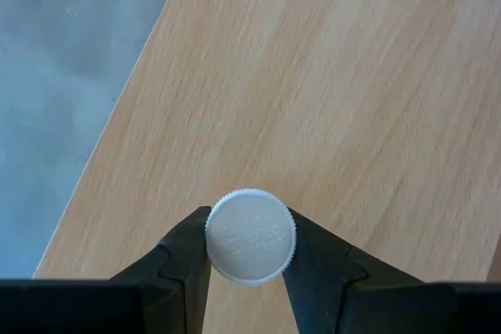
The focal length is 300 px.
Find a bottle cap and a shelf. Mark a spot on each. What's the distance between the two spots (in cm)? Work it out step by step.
Bottle cap: pixel (250, 235), depth ≈ 8.2 cm
Shelf: pixel (313, 111), depth ≈ 14.8 cm
Offset in the image plane ≈ 5.9 cm
Depth offset = 14.8 - 8.2 = 6.6 cm
Straight-line distance = √(offset in the image plane² + depth offset²) = √(5.9² + 6.6²) = 8.9 cm
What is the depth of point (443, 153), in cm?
14.1
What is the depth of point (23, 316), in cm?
3.5
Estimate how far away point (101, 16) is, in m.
1.05
